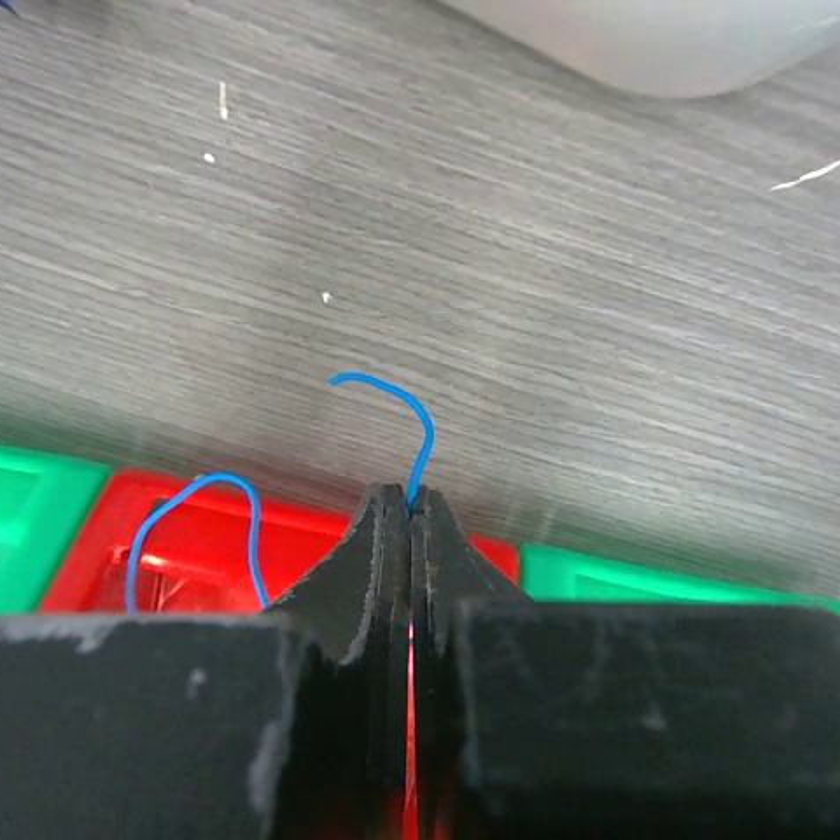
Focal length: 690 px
Q1. How far would my fingertips travel in a straight line to get to the open-topped green plastic bin at (555, 576) (millimetres)?
A1. 65

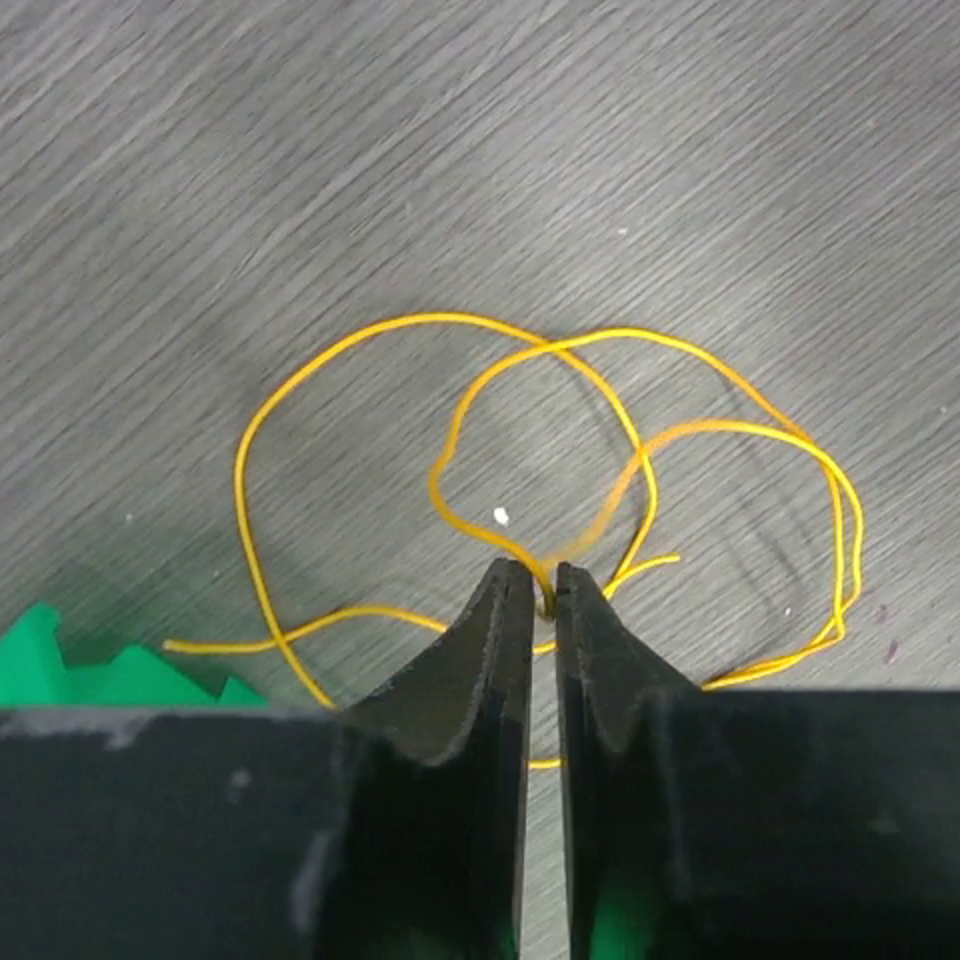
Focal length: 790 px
Q2. How far would my fingertips travel in a straight line to get to the open-topped green plastic bin at (23, 671) (millimetres)?
A2. 116

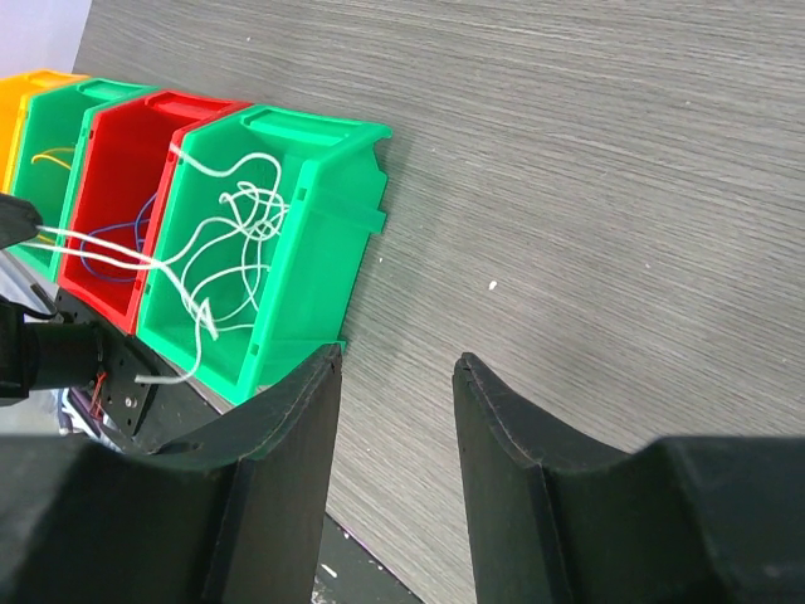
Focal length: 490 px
Q3. How far would my fingertips travel in a straight line to get to the open-topped green plastic bin at (333, 181) (millimetres)?
A3. 155

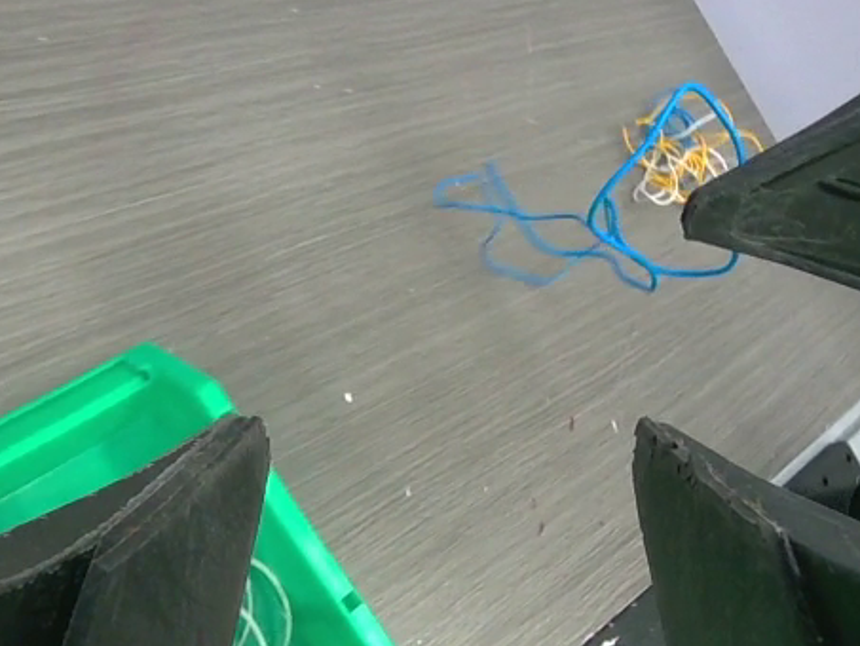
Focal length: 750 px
Q4. How far would my fingertips travel in a straight line to get to the open-topped green plastic bin at (131, 409) (millimetres)?
A4. 232

